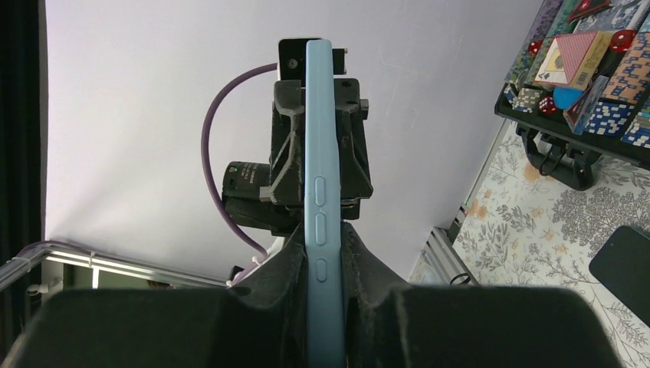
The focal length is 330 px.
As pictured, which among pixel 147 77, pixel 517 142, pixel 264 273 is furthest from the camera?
pixel 147 77

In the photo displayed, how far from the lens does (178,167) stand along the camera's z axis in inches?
29.74

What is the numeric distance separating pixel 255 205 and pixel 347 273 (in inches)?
9.57

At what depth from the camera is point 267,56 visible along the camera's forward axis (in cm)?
67.1

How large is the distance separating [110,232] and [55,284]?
242.5cm

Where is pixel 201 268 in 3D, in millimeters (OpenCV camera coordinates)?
(-330, 210, 860)

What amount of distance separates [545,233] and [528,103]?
19.7 cm

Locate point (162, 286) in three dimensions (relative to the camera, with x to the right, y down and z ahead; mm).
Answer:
(-434, 257, 860)

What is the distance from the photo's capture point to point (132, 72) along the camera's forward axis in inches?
26.58

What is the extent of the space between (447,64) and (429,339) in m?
0.750

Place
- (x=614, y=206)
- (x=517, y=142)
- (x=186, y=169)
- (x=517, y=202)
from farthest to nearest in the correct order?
(x=186, y=169) > (x=517, y=142) > (x=517, y=202) > (x=614, y=206)

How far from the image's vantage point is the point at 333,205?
4.47 inches

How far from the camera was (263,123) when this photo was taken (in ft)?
2.374

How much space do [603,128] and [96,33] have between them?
0.847 meters

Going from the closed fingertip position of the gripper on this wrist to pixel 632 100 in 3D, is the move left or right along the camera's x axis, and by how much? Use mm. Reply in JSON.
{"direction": "right", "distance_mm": 319}

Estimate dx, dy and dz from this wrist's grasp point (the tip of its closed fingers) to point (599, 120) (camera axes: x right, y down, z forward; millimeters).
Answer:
(303, -93, 217)

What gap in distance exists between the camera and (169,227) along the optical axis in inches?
31.98

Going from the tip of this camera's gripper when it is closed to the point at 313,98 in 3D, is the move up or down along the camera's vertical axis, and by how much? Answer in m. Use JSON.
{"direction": "up", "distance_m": 0.055}

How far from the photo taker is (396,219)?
820 mm

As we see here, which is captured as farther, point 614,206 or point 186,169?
point 186,169

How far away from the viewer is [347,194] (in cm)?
21.7

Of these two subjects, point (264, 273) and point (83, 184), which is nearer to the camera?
point (264, 273)

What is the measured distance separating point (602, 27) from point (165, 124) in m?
0.760

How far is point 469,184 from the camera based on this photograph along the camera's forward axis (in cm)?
79.0

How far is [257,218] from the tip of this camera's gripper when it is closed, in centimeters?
19.3

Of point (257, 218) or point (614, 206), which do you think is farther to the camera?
point (614, 206)

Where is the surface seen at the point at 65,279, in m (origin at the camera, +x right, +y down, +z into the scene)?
(-2.053, 0.716, 2.561)
